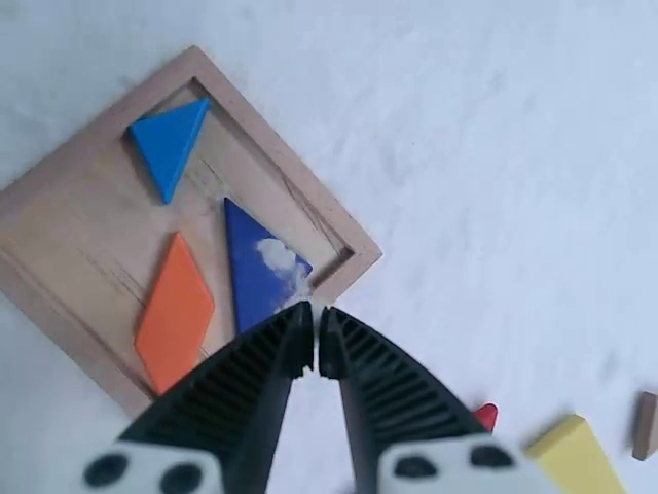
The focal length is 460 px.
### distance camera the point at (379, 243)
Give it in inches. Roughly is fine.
The point at (379, 243) sits about 8 in away.

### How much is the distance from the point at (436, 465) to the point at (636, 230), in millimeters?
226 mm or so.

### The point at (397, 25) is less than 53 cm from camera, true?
yes

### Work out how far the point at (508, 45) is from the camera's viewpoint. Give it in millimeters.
It's about 228 mm away.

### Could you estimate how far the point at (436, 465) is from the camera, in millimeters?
The camera is 74 mm from the point at (436, 465).

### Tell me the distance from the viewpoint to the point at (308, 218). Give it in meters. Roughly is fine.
Around 0.20 m.

